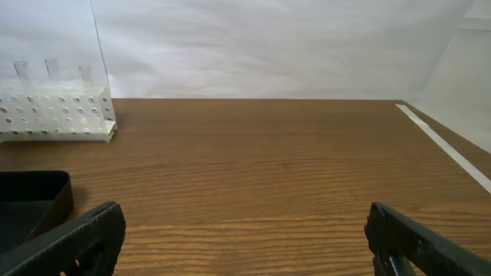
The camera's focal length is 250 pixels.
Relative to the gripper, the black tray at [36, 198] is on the left.
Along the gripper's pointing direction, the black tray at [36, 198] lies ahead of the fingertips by 13.3 cm.
